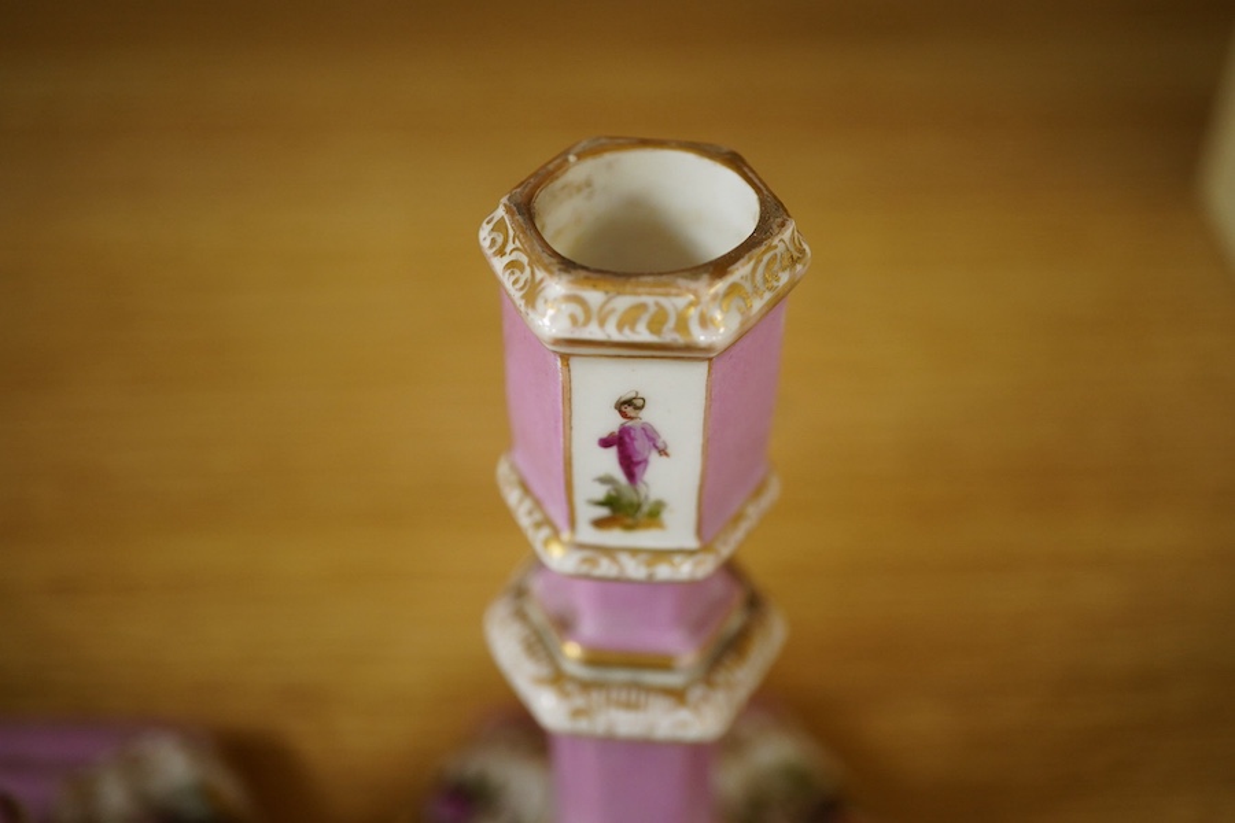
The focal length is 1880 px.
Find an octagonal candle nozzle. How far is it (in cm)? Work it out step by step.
Pixel: (641, 355)
Edges: (633, 578), (649, 141)
Span in the image = √((649 - 633)² + (578 - 141)²) = 437 px
Physical span ≈ 4.6 cm
Distance from the camera = focal length × physical span / span in the image = 1880 × 4.6 / 437 = 19.8 cm
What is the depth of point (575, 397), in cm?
19.1
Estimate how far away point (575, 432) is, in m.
0.19
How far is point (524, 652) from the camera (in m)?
0.23
